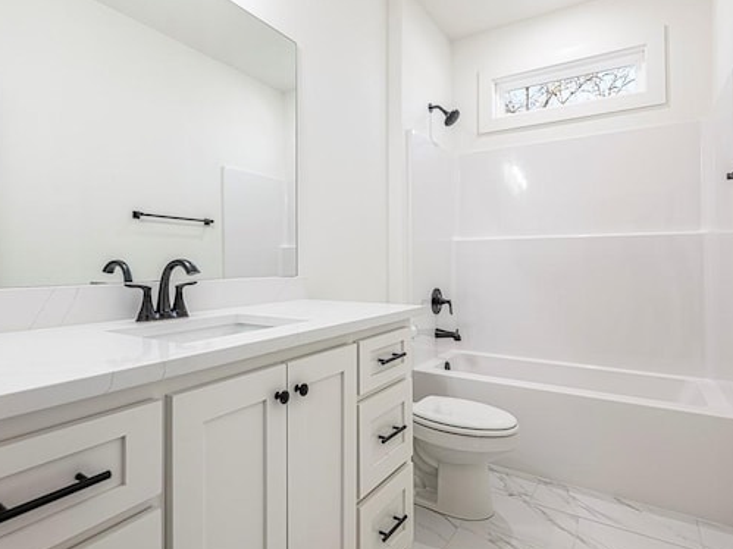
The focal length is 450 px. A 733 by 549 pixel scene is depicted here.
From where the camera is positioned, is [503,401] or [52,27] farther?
[503,401]

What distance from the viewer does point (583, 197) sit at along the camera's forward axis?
9.32 feet

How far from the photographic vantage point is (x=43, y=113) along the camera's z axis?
1007 mm

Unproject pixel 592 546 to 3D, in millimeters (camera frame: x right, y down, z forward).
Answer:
(838, 1017, 1774)

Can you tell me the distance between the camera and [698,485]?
200cm

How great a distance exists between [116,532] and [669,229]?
295cm

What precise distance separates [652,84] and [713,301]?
1263 millimetres

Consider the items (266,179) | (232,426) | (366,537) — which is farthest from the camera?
(266,179)

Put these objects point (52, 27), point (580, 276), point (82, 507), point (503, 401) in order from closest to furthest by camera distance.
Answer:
point (82, 507) → point (52, 27) → point (503, 401) → point (580, 276)

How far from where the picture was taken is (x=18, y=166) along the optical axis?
0.96m

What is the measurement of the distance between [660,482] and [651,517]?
0.15m

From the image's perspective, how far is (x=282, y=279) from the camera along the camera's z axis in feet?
5.68

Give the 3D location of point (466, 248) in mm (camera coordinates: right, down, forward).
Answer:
(682, -182, 3154)

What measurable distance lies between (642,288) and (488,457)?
59.6 inches

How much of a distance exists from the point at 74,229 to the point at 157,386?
0.61 metres

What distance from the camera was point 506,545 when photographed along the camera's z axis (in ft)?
5.78

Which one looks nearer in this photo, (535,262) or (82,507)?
(82,507)

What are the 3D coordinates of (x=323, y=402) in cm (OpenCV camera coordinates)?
(-11, 31, 109)

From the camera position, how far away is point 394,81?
8.04ft

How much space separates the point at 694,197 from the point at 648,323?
0.74 meters

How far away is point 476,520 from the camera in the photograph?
192cm

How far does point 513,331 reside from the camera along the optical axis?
300 centimetres

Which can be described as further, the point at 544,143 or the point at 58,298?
the point at 544,143
